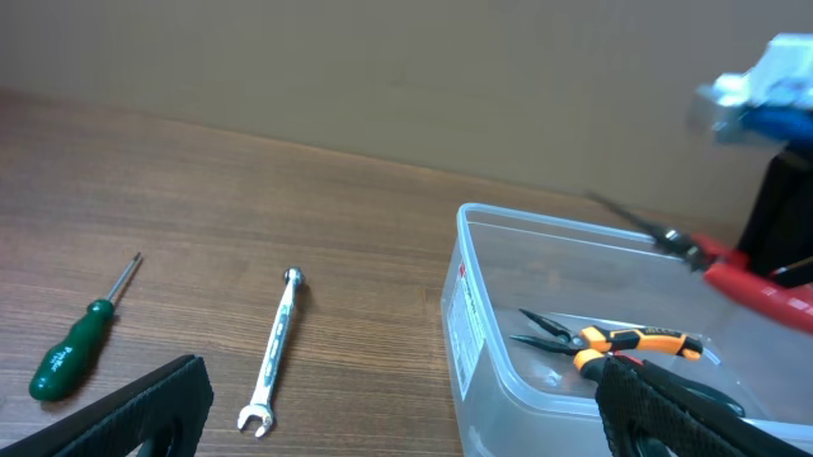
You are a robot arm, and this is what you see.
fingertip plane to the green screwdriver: 4 inches
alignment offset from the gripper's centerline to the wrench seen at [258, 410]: left by 4 inches, down by 5 inches
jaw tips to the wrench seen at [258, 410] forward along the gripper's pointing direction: 4 inches
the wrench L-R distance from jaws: left by 4 inches
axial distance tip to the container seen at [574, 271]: 10 inches
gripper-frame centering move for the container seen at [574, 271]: right by 6 inches, down by 5 inches
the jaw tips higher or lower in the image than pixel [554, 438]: higher
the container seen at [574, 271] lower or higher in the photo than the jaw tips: higher
